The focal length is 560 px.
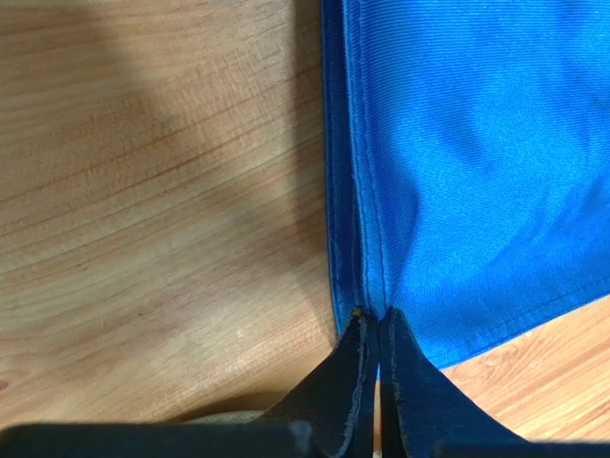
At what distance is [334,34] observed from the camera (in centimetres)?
11.7

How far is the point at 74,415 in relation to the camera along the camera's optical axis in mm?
154

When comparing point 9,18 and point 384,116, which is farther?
point 384,116

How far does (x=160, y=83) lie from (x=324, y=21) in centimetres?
3.4

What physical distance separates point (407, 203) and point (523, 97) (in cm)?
4.1

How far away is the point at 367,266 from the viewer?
0.150 metres

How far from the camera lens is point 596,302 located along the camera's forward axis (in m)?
0.216

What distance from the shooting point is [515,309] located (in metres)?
0.190

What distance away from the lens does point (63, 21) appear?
0.103 m

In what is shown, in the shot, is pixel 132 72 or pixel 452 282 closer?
pixel 132 72

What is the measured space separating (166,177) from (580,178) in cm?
12.2

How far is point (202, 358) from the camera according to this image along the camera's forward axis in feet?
0.520

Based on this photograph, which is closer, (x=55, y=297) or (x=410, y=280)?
(x=55, y=297)

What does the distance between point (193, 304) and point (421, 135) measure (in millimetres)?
71

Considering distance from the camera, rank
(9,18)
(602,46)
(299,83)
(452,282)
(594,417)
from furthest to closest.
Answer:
(594,417) → (452,282) → (602,46) → (299,83) → (9,18)

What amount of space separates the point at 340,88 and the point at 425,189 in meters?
0.039

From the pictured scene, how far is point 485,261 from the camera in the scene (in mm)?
174

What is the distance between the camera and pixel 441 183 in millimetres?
148

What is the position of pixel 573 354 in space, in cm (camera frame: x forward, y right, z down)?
(23.2, 11.8, 5.5)

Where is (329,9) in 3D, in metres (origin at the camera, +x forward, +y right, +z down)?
(0.114, 0.005, -0.044)

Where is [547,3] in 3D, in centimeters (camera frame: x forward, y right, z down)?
(13.0, 5.8, -5.4)

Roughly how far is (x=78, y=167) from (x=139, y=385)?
66 millimetres

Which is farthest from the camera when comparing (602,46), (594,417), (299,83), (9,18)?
(594,417)
